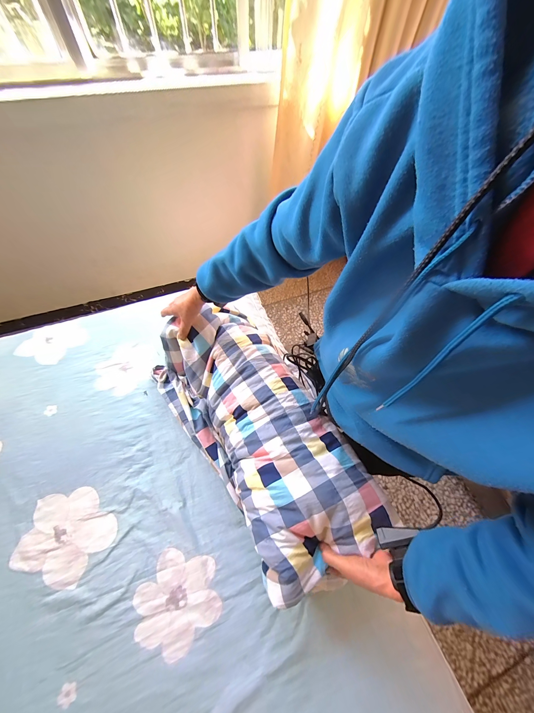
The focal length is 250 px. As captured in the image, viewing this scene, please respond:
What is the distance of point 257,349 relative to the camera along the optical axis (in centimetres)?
61.3

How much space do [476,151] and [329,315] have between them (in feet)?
0.681

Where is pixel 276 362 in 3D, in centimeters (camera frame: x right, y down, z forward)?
(2.2, 1.4, 60.8)

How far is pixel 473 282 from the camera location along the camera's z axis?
5.64 inches

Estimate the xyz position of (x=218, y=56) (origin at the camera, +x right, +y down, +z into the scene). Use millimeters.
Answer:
(-199, -1238, 1034)

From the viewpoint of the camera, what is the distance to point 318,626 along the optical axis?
515 mm

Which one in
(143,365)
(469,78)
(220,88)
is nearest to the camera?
(469,78)

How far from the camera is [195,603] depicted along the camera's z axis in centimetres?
53.8

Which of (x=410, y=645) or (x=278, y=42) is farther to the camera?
(x=278, y=42)

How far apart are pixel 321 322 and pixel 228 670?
1.498 m

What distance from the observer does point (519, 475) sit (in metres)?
0.168

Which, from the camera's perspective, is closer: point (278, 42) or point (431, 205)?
point (431, 205)

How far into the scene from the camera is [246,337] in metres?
0.633

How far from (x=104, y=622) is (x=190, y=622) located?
0.582 ft

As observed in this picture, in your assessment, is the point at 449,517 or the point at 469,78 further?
the point at 449,517

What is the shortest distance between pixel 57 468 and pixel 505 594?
0.892 m

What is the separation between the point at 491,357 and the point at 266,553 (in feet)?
1.462

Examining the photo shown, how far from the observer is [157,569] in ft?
1.849

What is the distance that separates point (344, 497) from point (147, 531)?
0.484 meters

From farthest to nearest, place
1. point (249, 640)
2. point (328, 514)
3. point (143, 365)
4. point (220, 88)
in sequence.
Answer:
point (220, 88), point (143, 365), point (249, 640), point (328, 514)

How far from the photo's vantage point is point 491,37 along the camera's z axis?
0.115 meters

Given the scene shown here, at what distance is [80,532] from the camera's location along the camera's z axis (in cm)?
59.8

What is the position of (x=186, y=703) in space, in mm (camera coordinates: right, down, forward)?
(-151, 648, 468)
